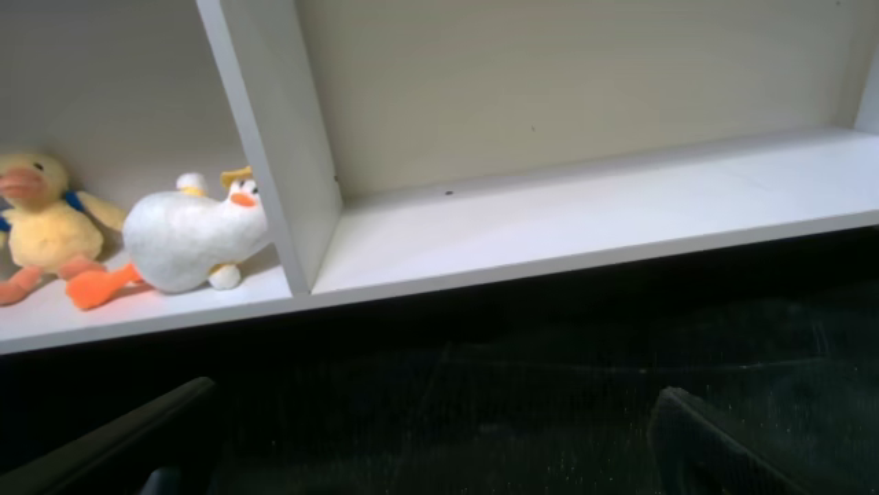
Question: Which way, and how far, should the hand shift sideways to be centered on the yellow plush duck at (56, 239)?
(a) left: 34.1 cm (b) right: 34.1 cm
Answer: a

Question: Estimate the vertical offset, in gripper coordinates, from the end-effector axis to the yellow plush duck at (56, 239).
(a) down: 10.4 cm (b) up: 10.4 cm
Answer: a

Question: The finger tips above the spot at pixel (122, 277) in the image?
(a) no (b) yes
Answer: a

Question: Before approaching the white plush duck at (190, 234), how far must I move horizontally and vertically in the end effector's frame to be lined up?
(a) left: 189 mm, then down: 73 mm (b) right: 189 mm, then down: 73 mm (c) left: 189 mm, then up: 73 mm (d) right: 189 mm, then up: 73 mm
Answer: a

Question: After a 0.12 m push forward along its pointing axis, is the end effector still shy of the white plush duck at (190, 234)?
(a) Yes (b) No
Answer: a

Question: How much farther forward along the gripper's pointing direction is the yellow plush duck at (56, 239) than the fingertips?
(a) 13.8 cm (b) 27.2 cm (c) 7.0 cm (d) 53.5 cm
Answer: b

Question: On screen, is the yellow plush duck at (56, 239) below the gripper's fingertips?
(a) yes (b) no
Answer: b

